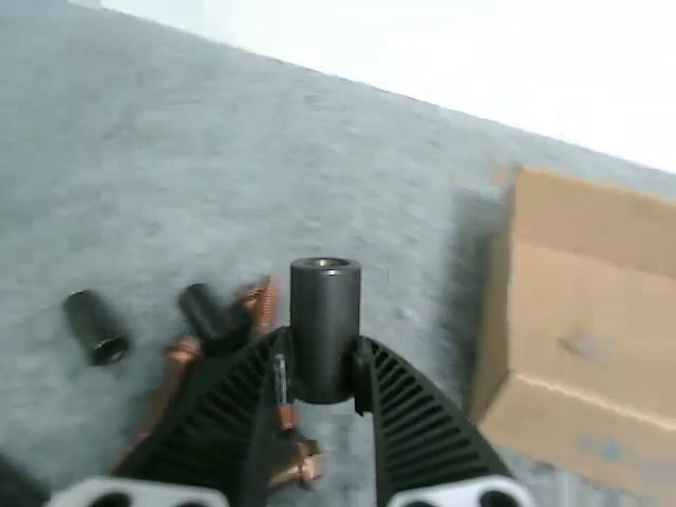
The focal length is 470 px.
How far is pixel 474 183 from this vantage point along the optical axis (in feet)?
1.139

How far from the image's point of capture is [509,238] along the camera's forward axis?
23.1cm

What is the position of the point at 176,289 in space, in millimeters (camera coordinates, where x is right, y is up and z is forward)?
(-90, -19, 247)

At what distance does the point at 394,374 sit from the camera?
0.109 m

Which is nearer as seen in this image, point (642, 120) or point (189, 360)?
point (189, 360)

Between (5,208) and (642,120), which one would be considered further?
(642,120)

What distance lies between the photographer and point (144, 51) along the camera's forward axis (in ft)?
1.470

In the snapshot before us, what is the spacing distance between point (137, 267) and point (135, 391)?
75 millimetres

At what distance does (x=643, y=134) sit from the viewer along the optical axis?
0.380m

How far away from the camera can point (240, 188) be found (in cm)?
31.3

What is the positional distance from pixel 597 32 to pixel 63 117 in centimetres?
39.9

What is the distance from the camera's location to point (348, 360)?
0.417ft

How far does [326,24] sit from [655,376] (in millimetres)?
368

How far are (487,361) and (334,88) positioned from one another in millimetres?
310

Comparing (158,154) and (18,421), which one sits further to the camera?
(158,154)

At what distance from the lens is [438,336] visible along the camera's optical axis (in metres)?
0.243

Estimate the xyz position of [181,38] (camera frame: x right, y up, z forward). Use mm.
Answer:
(-169, 215, 476)

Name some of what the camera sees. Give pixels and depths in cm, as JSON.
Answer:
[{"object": "black sleeve", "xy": [323, 323], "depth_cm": 12.2}]
